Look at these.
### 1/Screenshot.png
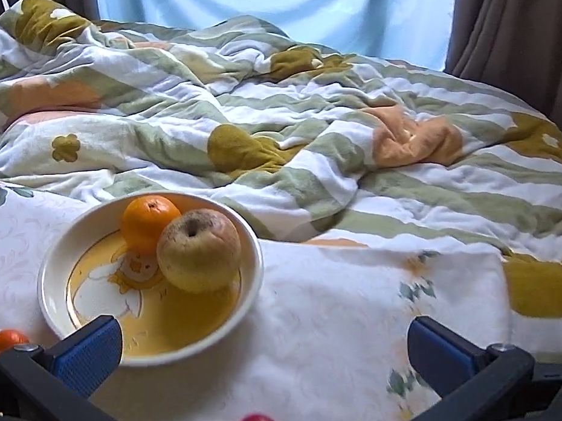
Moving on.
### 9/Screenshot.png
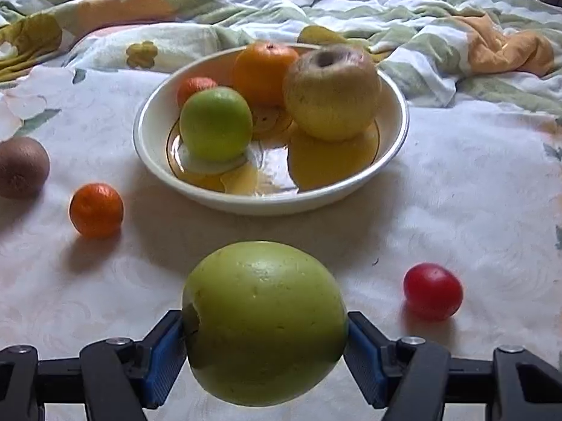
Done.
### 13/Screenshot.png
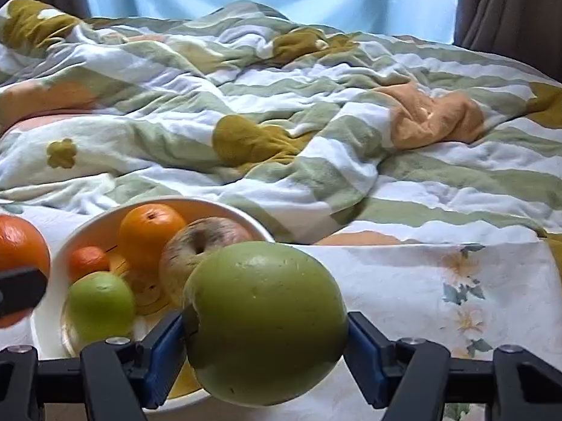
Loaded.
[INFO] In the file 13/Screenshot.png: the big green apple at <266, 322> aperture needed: 44 millimetres
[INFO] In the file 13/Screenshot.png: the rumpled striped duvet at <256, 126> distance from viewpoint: 768 millimetres
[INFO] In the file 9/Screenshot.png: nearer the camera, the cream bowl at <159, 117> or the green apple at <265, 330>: the green apple
